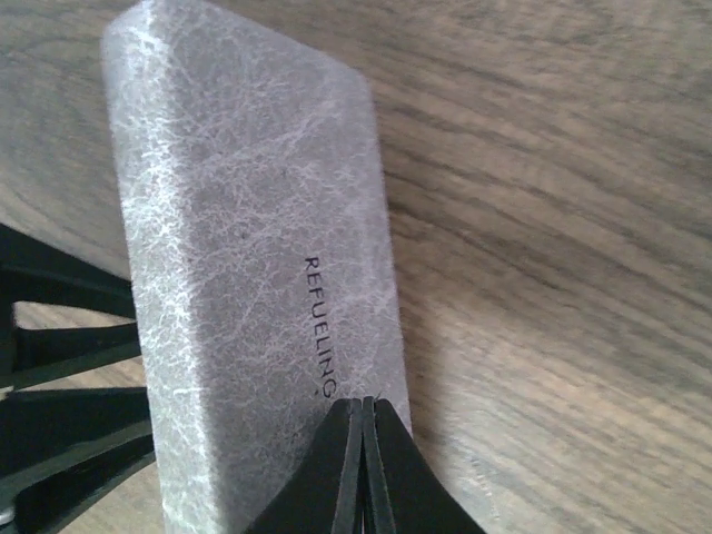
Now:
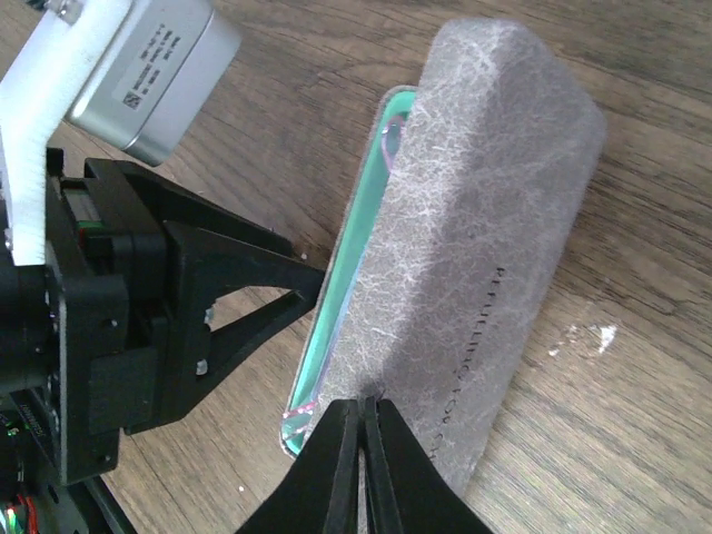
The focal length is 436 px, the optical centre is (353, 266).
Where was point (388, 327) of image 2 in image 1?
moved
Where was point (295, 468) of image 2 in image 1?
on the gripper
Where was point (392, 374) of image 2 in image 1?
moved
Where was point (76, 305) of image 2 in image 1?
out of view
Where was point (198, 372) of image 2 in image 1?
moved
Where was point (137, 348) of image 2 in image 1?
out of view
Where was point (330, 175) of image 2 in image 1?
[37, 157]
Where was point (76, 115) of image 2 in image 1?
out of view
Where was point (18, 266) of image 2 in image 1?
out of view
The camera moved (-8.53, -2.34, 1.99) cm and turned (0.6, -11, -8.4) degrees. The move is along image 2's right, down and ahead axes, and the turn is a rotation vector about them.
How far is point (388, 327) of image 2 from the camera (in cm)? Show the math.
In image 1: it moved, so can't triangulate
Estimated depth: about 9.6 cm
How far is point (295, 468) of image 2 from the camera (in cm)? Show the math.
In image 1: it moves with the camera, so can't triangulate
Estimated depth: about 6.3 cm
